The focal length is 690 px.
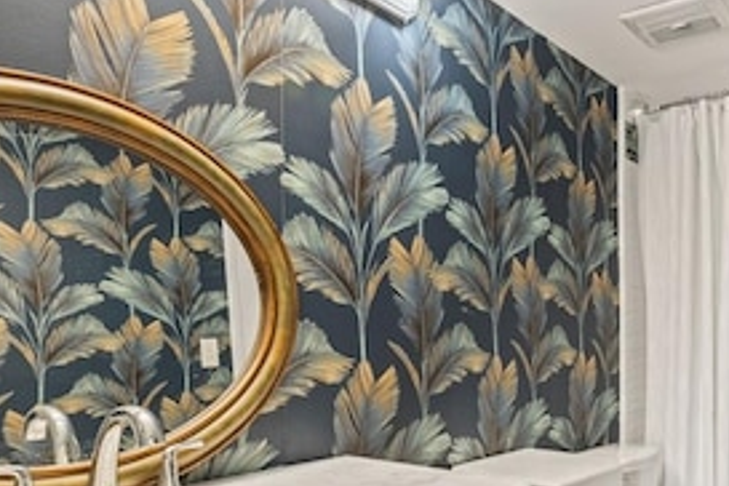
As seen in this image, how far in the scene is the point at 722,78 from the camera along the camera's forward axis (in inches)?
103

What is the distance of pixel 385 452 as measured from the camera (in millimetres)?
1645

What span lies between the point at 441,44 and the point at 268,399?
110cm

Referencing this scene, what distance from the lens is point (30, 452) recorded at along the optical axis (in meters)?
1.12

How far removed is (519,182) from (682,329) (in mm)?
956

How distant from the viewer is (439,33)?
1974mm

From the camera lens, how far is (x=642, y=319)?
267 centimetres

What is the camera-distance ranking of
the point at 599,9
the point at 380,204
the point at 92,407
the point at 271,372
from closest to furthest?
the point at 92,407 < the point at 271,372 < the point at 380,204 < the point at 599,9

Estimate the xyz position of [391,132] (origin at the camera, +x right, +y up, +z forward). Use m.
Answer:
(0.08, 0.26, 1.78)

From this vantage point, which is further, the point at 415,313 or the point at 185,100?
the point at 415,313

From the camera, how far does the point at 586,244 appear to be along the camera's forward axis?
245 cm

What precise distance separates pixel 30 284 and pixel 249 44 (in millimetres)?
647

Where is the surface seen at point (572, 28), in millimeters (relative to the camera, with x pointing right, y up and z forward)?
(696, 689, 2303)

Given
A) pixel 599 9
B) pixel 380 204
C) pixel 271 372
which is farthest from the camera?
pixel 599 9

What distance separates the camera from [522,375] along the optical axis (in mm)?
2092

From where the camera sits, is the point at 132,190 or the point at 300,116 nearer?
the point at 132,190

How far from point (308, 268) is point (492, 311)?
0.70 metres

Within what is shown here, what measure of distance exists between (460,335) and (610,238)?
3.27ft

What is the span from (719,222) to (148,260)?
210 cm

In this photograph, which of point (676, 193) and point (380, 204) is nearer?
point (380, 204)

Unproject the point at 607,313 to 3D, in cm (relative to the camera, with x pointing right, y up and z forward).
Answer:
(93, -27, 250)

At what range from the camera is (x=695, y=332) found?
249 centimetres

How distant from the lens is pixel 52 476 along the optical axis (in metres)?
1.11
